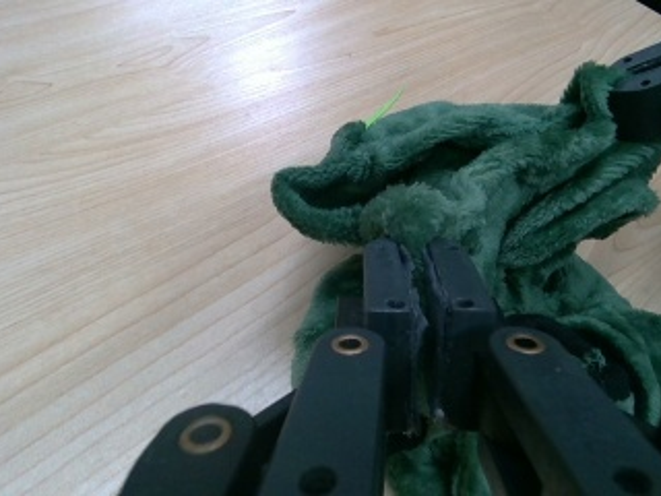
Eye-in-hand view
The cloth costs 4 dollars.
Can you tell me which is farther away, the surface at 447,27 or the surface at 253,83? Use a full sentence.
Of the pair the surface at 447,27 and the surface at 253,83, the one farther out is the surface at 447,27.
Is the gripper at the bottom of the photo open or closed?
Closed, pinching the fabric
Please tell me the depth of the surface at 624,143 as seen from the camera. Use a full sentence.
The z-distance from the camera to the surface at 624,143 is 15.3 cm.
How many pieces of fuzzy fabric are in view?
There is one piece of fuzzy fabric in view.
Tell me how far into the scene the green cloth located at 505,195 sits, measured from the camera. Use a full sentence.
The depth of the green cloth located at 505,195 is 14.1 cm.
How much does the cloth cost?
4 dollars
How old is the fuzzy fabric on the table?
The photo can't show how old the fabric is.
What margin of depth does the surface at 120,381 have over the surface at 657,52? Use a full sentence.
Relative to the camera, the surface at 120,381 is deeper than the surface at 657,52 by 3.2 cm.
